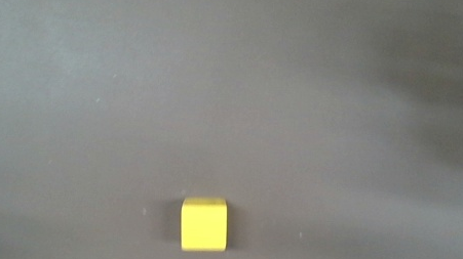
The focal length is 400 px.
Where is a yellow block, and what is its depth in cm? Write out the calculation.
Location: (204, 216)
Endpoints: (181, 224), (226, 224)
Apparent span = 226 − 181 = 45 px
Real span ≈ 4.9 cm
Depth = focal length × real span ÷ apparent span = 400 × 4.9 ÷ 45 = 43.6 cm
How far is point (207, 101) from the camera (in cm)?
46.5
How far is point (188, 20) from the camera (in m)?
0.454
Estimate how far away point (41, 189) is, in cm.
48.9
